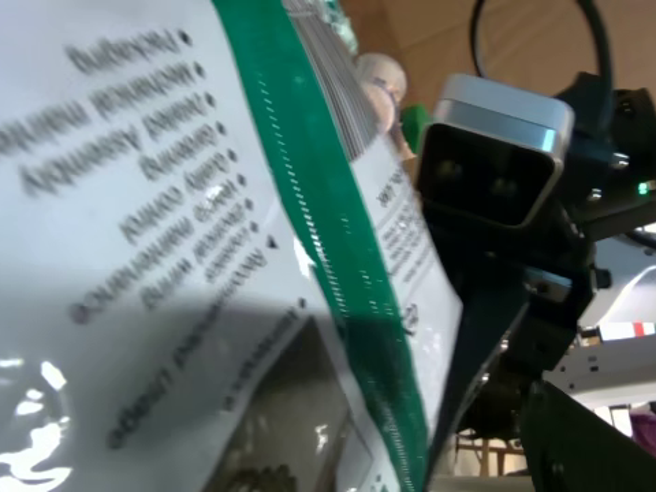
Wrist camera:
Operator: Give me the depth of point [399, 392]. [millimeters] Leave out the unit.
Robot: 112
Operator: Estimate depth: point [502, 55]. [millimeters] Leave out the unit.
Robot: 778
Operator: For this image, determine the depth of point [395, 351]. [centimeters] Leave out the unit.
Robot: 11.1
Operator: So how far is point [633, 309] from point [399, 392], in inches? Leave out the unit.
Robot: 9.5
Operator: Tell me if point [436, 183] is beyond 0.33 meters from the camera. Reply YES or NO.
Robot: NO.
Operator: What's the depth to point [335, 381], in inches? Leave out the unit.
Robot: 3.8
